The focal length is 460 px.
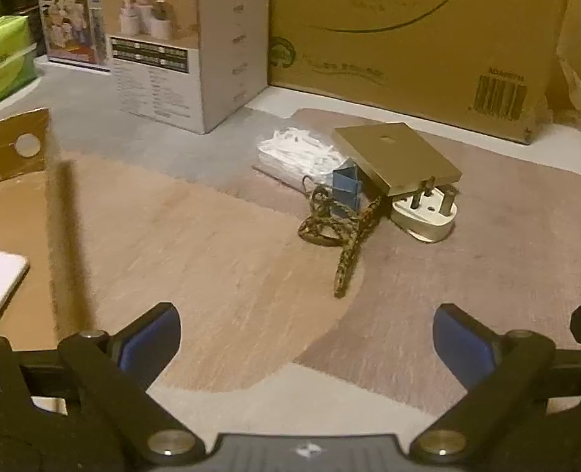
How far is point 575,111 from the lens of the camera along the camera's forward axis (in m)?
0.531

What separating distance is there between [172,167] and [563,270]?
0.354m

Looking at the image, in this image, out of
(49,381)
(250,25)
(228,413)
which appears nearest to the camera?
(49,381)

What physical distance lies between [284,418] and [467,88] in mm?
382

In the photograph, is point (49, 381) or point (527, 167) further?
point (527, 167)

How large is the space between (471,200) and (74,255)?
33.8 centimetres

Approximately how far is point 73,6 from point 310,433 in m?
0.582

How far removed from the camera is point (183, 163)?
421mm

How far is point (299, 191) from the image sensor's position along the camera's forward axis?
1.299 feet

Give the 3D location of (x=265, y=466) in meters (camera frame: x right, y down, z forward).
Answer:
(-0.004, 0.032, 0.059)

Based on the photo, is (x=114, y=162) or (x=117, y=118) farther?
(x=117, y=118)

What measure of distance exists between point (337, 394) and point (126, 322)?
0.142 meters

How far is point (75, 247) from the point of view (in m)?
0.334

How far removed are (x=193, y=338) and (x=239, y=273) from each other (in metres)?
0.063

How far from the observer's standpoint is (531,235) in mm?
362

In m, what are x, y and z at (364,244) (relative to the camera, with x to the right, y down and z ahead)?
(0.056, 0.007, 0.352)

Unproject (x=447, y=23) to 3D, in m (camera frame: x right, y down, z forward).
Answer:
(0.158, -0.213, 0.415)

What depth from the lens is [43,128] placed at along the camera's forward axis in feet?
1.233

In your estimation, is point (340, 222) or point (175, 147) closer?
point (340, 222)

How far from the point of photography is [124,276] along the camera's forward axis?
317mm

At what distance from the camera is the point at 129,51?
1.412 ft

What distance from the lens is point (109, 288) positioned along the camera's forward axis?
309mm

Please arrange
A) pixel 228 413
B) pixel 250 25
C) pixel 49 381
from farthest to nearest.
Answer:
pixel 250 25 > pixel 228 413 > pixel 49 381
